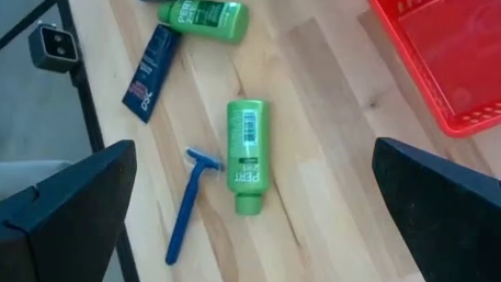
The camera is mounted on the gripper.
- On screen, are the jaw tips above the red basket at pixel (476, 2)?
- No.
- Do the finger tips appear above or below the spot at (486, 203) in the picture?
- The finger tips appear above the spot at (486, 203) in the picture.
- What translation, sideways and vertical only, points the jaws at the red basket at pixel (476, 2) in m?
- The move is 0.171 m right and 0.031 m up.
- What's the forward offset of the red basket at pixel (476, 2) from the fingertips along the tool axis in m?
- I'd say 0.174 m.
